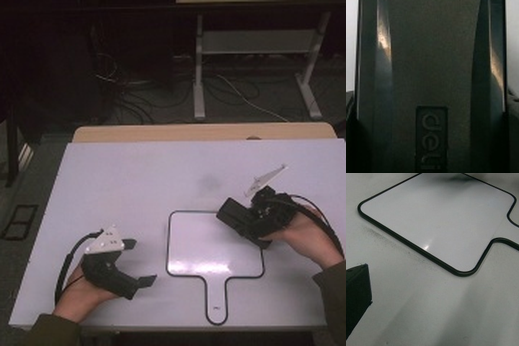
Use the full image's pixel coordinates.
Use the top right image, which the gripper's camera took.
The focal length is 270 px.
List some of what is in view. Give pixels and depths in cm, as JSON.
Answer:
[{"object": "black eraser", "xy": [431, 85], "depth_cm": 7.6}]

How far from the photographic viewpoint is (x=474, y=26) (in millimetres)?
81

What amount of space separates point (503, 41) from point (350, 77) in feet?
0.32

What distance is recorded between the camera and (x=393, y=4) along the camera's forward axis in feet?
0.26

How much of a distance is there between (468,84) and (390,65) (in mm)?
23

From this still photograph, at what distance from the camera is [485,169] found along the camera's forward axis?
0.08m

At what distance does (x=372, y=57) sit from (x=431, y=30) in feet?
0.06

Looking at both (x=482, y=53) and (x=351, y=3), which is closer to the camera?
(x=482, y=53)

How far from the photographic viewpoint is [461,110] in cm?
7.6

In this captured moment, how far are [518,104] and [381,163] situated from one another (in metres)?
0.04

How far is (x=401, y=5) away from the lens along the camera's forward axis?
3.11 inches

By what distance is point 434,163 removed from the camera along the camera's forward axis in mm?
73

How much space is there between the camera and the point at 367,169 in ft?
0.23

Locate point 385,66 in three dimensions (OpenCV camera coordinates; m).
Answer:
(-0.014, -0.006, 0.076)

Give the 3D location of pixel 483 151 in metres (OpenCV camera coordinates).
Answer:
(0.014, 0.018, 0.076)

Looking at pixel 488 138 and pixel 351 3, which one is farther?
pixel 351 3

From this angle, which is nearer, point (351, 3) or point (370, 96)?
point (370, 96)

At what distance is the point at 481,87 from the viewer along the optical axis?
7.8 cm
